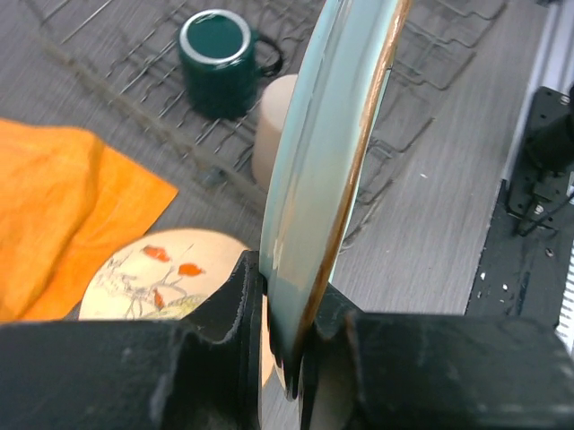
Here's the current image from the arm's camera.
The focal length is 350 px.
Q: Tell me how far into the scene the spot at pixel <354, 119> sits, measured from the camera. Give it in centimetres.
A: 6.6
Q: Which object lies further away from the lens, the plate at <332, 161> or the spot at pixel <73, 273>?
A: spot at pixel <73, 273>
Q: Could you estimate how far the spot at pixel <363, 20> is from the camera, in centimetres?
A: 6.6
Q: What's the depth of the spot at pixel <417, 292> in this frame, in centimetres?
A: 40.5
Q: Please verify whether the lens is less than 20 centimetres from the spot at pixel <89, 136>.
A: no
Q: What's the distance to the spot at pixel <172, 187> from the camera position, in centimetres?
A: 41.0
